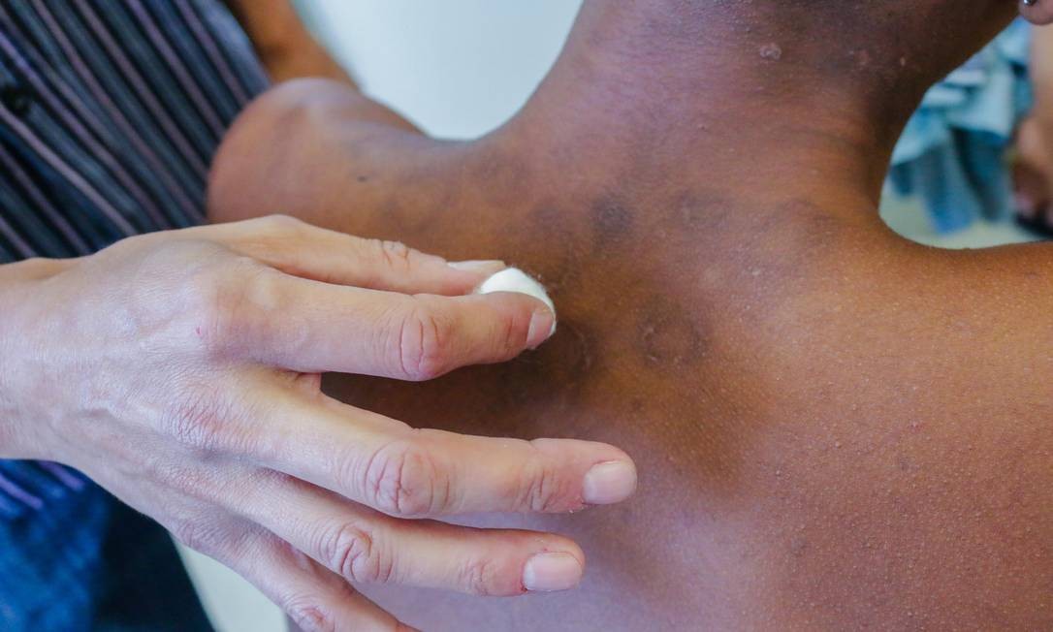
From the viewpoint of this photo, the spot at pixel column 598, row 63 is 26.3 cm away.
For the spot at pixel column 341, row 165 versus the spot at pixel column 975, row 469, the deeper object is the spot at pixel column 341, row 165.
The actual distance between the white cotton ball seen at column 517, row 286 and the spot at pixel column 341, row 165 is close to 8.5 cm.
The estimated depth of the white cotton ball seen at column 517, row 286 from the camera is 24.3 cm.
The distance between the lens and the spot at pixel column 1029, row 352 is 21.5 cm.
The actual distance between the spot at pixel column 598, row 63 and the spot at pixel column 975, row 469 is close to 13.2 cm.
